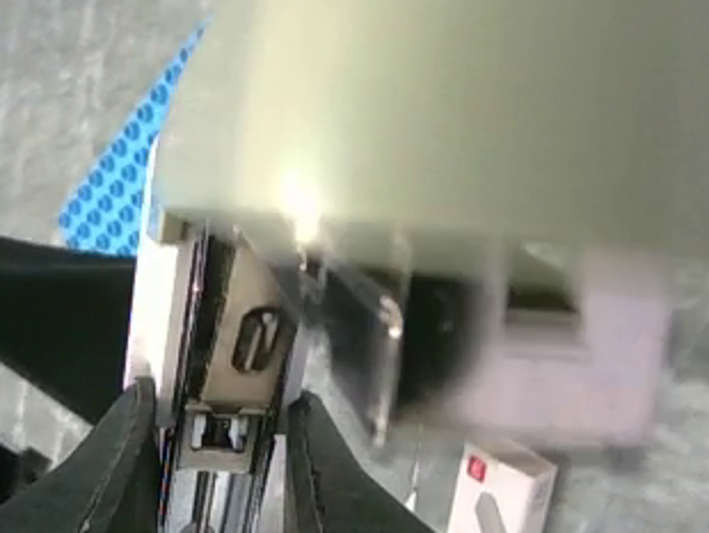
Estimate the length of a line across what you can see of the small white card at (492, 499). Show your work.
Real size ≈ 3.3 cm
Opposite edges: (455, 492), (547, 511)
Apparent size = √((547 - 455)² + (511 - 492)²) = 94 px
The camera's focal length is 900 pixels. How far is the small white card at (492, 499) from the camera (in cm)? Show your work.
Depth = focal length × real size / apparent size = 900 × 3.3 / 94 = 31.6 cm
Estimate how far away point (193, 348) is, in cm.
13.7
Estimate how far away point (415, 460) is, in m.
0.376
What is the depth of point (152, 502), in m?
0.129
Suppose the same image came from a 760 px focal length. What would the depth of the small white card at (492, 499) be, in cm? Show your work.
Depth = focal length × real size / apparent size = 760 × 3.3 / 94 = 26.7 cm
